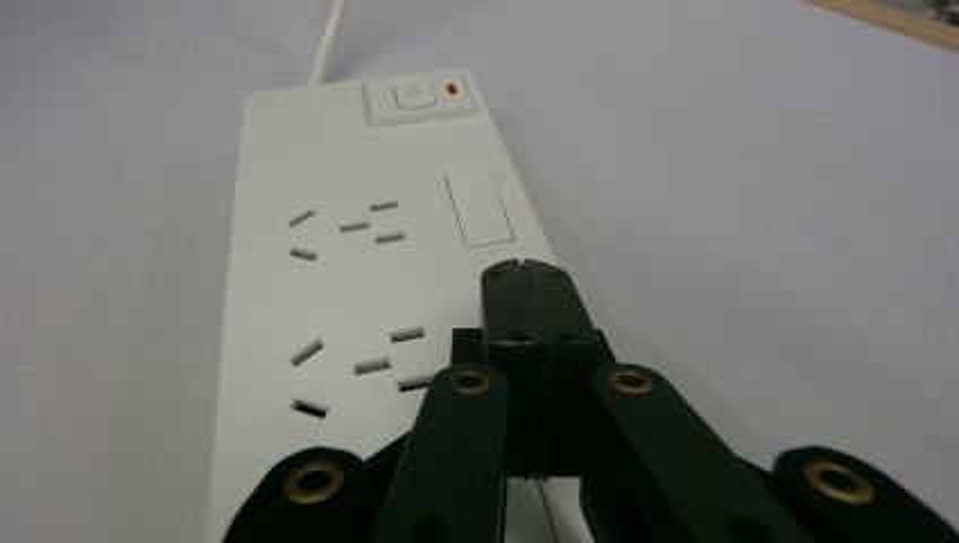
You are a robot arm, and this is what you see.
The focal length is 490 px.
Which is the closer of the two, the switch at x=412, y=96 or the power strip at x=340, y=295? the power strip
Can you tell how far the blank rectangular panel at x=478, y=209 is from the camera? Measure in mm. 141 mm
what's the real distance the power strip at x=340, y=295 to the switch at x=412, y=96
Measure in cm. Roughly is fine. 8 cm
